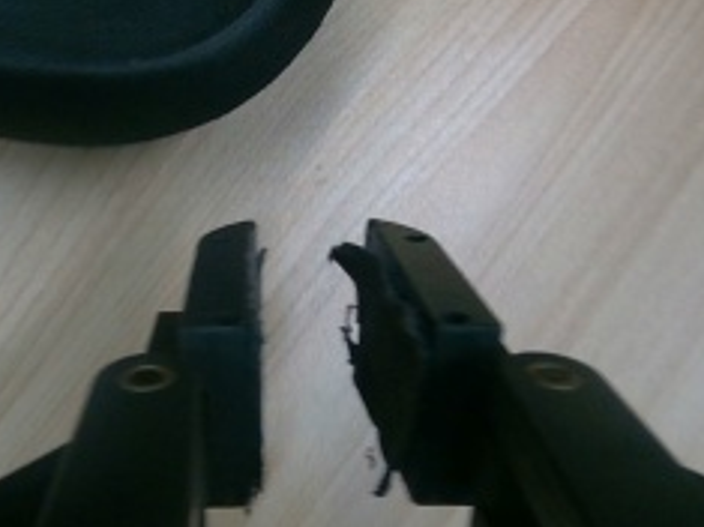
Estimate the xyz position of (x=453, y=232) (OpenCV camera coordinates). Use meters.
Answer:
(0.022, -0.007, 0.147)

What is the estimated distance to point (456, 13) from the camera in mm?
148

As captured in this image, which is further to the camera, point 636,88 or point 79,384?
point 636,88

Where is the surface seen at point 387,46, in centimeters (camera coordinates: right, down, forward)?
(0.7, -4.6, 14.3)

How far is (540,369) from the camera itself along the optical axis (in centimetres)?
8.3

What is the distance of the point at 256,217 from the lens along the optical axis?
5.30 inches

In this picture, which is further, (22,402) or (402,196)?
(402,196)

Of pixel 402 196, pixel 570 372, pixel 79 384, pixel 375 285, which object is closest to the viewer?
pixel 570 372

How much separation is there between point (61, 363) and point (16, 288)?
0.017 meters

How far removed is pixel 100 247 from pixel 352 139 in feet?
0.187

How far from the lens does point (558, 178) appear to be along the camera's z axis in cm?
15.5

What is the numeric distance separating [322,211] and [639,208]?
0.076 m

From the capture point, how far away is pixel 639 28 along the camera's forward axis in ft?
0.527

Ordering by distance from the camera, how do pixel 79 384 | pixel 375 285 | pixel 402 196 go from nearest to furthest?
pixel 375 285 < pixel 79 384 < pixel 402 196

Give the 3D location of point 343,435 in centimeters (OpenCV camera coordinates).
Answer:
(-0.2, 3.7, 14.0)

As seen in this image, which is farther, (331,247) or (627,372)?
(627,372)

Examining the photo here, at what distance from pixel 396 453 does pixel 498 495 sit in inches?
0.67

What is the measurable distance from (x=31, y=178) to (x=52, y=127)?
0.026 meters

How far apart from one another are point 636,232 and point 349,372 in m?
0.076

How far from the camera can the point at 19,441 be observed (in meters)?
0.120

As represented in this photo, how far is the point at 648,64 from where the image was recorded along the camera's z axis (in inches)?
6.36

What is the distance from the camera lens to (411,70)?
5.70 inches

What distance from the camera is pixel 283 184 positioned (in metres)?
0.136
